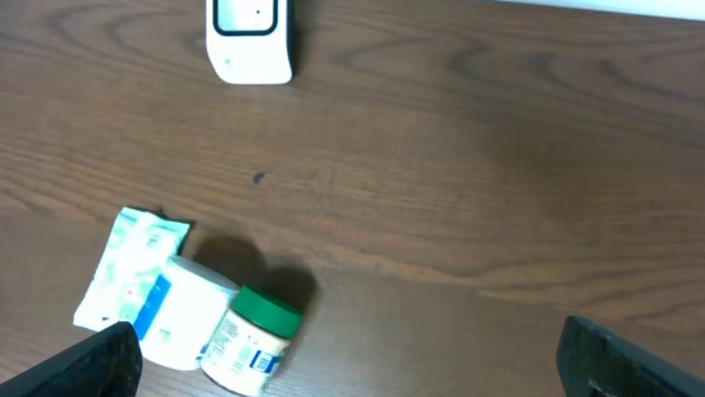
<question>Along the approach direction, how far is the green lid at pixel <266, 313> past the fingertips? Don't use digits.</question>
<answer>Nine inches.</answer>
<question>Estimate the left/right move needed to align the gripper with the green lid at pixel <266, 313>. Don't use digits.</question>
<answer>Left three inches.</answer>
